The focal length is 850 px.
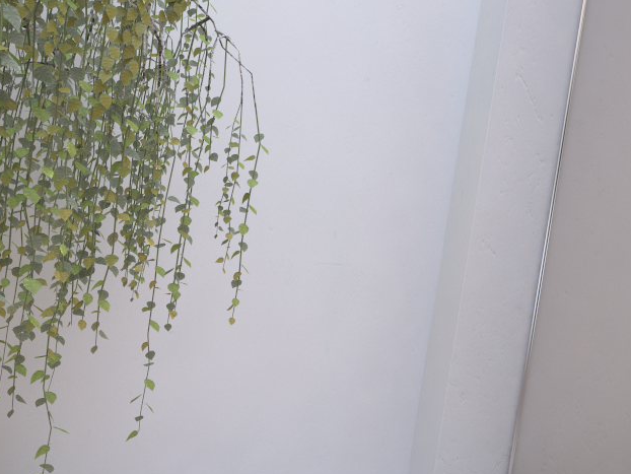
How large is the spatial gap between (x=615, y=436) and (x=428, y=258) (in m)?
0.92

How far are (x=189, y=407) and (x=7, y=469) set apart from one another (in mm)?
486

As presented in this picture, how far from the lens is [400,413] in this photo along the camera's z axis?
2918 mm

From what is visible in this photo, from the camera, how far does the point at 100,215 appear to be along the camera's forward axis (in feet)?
6.64

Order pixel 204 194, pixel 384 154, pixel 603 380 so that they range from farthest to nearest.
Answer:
pixel 384 154, pixel 204 194, pixel 603 380

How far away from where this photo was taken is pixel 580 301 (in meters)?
2.61

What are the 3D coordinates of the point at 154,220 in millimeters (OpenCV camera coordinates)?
(-379, -35, 2234)

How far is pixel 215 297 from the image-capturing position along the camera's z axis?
8.88ft

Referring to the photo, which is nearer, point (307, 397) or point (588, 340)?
point (588, 340)

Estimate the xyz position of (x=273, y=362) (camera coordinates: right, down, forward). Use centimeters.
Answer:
(-12, 40, 277)

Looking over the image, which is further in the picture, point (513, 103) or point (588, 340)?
point (513, 103)

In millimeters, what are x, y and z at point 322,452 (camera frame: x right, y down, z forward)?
(29, 707, 2835)

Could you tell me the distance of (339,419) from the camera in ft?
9.35

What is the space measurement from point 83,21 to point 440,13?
5.26ft

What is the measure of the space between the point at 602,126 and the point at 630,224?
38 cm

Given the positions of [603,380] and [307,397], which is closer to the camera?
[603,380]

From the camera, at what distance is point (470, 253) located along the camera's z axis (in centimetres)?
277

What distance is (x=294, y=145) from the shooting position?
276cm

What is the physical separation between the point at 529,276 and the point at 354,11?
103cm

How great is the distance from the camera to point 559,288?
273cm

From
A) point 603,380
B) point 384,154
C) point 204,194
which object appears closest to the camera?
point 603,380

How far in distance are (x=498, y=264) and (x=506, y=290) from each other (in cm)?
10

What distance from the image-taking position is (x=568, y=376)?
2.61 metres
